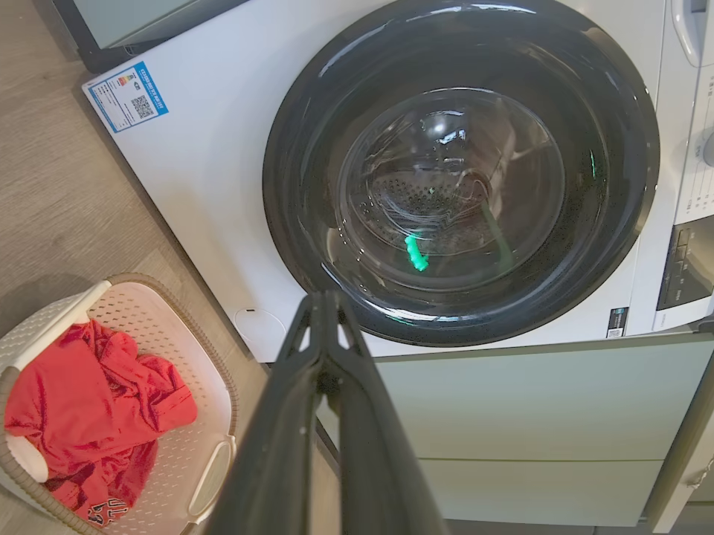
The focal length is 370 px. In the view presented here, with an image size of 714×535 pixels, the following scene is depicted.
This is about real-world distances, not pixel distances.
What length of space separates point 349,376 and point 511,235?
495 millimetres

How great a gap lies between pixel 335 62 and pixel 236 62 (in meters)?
0.13

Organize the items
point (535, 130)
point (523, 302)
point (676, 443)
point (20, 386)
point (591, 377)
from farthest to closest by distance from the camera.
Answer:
point (676, 443), point (591, 377), point (523, 302), point (535, 130), point (20, 386)

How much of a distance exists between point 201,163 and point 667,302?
28.00 inches

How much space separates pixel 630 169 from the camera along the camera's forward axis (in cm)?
40.3

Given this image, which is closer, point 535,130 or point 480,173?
point 535,130

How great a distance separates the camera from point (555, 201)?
47.2 cm

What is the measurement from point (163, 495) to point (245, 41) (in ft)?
1.87

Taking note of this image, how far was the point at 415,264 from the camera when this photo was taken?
0.58 metres

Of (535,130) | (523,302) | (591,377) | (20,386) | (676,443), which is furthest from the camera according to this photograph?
(676,443)

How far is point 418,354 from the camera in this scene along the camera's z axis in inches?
28.51

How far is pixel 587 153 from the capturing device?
0.41m

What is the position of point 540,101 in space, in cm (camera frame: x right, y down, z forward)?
(19.7, -17.9, 39.5)

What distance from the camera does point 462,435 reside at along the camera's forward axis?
2.933ft

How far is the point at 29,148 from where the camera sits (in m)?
0.43

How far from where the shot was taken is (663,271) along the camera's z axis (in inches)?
20.07

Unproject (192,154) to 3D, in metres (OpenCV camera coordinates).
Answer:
(-0.242, -0.166, 0.515)

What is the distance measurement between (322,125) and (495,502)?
3.890 ft

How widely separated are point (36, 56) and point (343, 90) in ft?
1.45

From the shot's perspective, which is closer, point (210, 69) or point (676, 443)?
point (210, 69)

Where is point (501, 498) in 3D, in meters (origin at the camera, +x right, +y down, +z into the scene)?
(0.416, 0.670, 1.080)

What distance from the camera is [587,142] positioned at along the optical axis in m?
0.40

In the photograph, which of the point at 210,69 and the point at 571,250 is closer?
the point at 210,69
